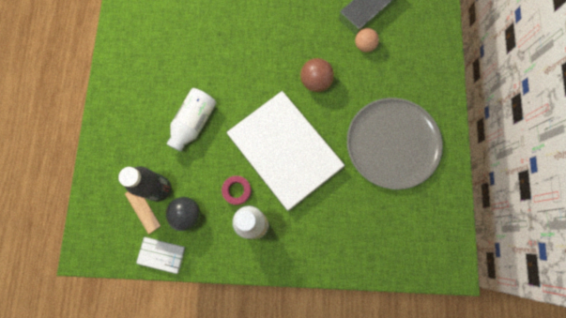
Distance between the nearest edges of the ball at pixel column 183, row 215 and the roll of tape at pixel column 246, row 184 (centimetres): 4.8
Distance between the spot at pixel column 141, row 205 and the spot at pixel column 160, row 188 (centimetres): 8.2
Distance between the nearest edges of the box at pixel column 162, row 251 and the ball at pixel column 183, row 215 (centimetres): 3.1
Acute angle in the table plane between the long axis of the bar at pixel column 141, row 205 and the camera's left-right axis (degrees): 56
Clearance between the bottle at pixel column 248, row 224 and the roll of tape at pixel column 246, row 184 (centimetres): 2.1
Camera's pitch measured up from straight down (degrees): 12
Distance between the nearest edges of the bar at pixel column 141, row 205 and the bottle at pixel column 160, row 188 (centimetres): 0.7
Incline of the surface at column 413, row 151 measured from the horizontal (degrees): 0
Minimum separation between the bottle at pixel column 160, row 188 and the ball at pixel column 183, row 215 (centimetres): 2.2
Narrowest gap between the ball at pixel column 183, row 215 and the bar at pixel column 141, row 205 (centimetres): 3.0
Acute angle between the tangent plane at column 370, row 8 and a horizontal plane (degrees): 0
